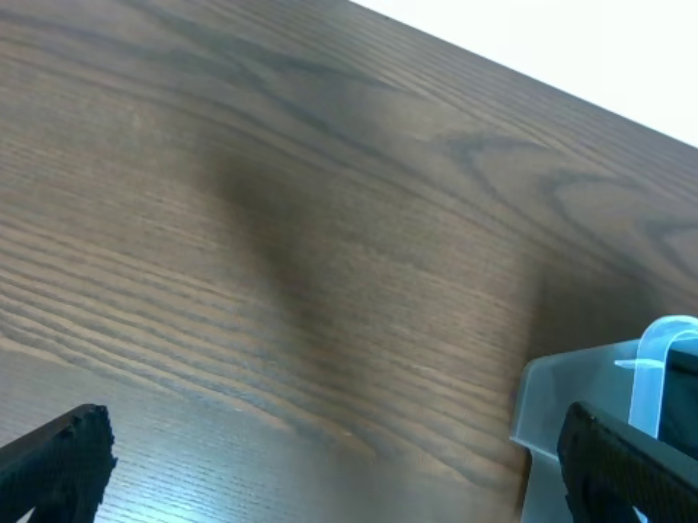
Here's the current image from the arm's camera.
Q1. From the tips of the fingers, how far is it to the container near (608, 376)?
A1. 23.8 cm

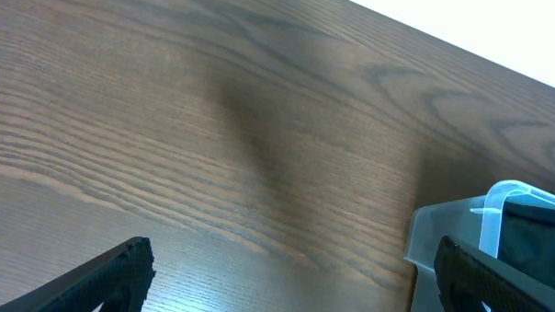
Q2. From the tips of the fingers, how far is it to the container near (466, 219)?
A2. 23.8 cm

